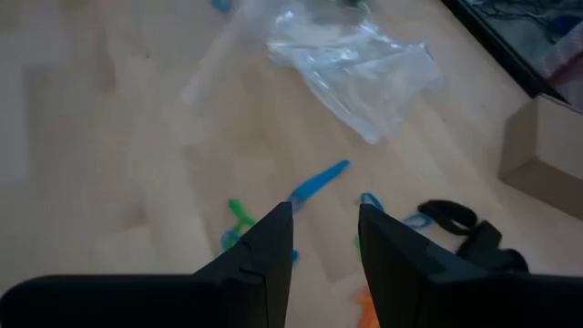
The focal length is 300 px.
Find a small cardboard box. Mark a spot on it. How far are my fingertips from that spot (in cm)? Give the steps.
Where the fingertips would meet: at (322, 215), depth ≈ 10.9 cm
Small cardboard box: at (541, 163), depth ≈ 30.0 cm
Forward = object depth − fingertip depth = 30.0 − 10.9 = 19.1 cm
Right of the fingertips ≈ 24.3 cm
Down from the fingertips ≈ -2.0 cm
Total distance = √(forward² + right² + down²) = √(19.1² + 24.3² + (-2.0)²) = 31.0 cm
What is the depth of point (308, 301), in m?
0.249
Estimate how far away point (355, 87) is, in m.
0.374
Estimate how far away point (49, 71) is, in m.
0.314
